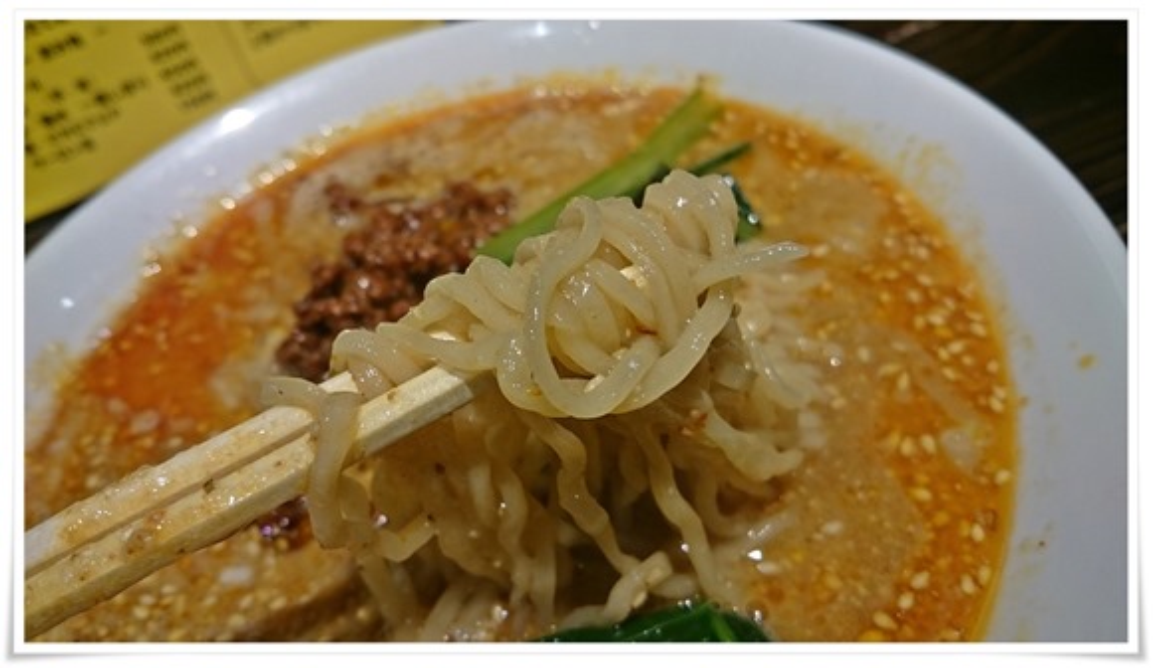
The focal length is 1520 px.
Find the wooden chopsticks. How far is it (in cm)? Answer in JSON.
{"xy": [203, 498], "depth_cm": 22.2}
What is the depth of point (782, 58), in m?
0.329
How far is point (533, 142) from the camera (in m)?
0.337
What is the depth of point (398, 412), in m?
0.227
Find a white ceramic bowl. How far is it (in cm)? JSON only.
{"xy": [790, 78], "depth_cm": 32.8}
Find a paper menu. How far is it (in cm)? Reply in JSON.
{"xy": [152, 88], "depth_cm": 35.4}
